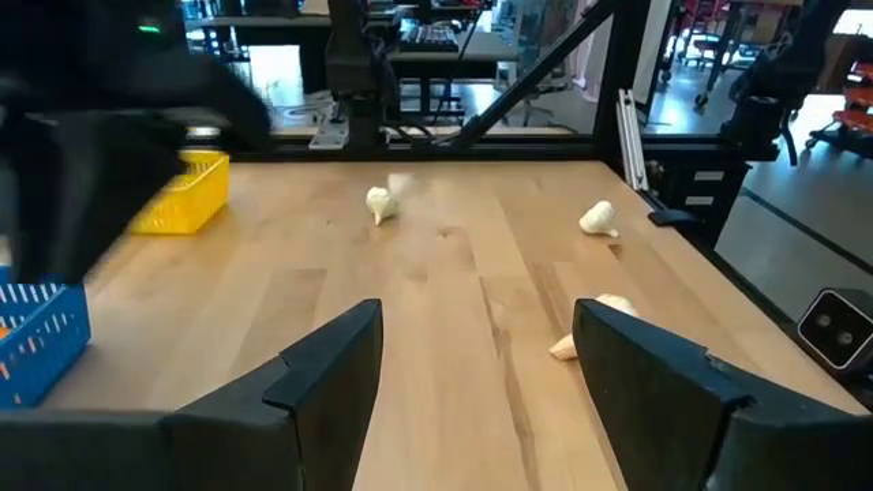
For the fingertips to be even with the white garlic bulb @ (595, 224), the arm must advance 35.6 centimeters.
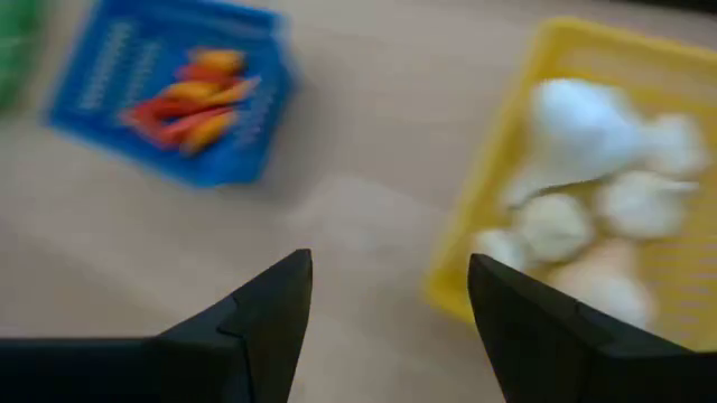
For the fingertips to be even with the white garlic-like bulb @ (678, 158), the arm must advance 7.6 centimeters.
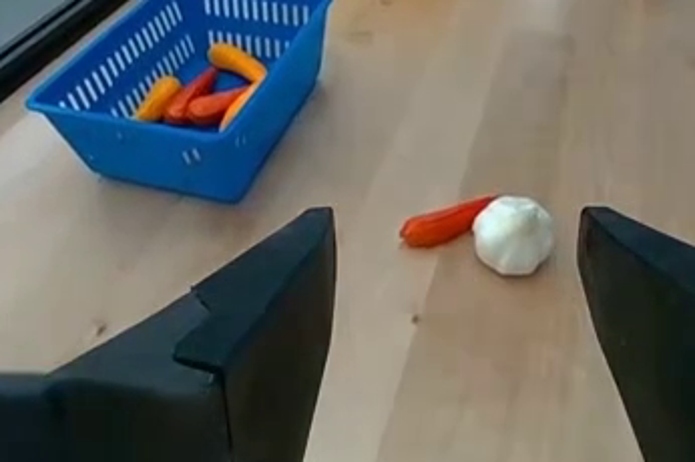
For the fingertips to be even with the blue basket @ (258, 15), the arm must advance 32.6 centimeters.
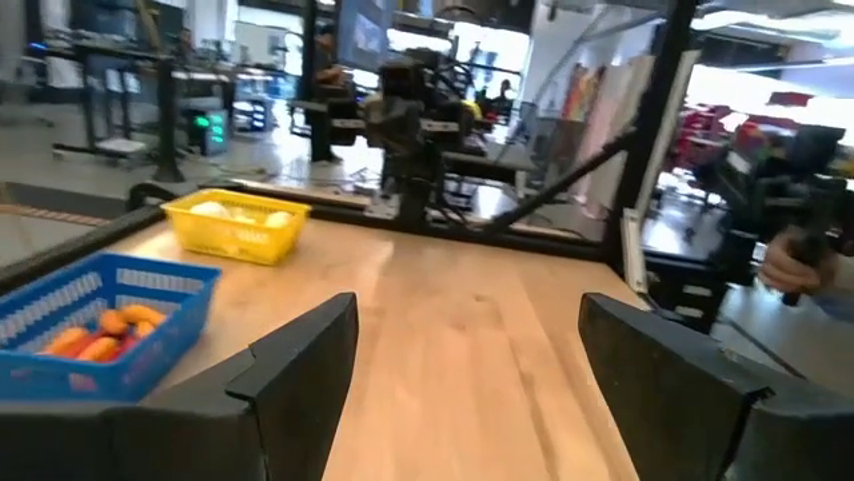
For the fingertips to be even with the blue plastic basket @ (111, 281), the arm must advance 25.4 centimeters.
